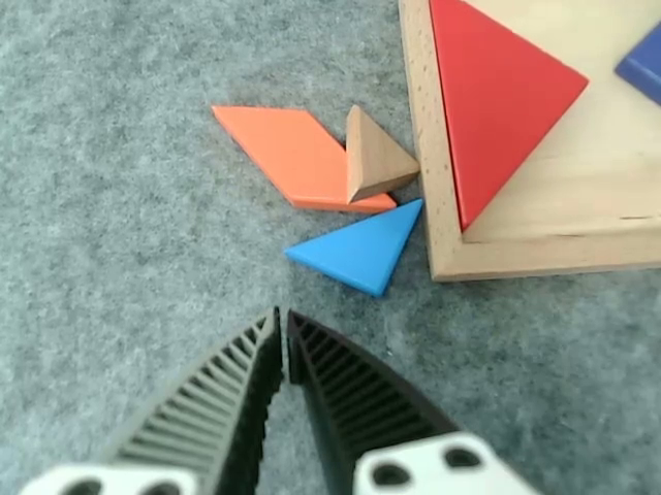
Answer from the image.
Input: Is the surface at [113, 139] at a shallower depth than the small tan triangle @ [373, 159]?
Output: no
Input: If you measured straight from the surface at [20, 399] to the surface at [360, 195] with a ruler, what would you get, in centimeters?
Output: 13.0 cm
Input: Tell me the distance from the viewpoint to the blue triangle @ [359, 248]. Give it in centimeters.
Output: 14.7 cm
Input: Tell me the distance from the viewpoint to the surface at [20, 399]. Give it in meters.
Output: 0.154 m
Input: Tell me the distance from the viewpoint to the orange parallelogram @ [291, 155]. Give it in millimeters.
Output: 159 mm
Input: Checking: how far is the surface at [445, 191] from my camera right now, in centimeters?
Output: 14.9 cm
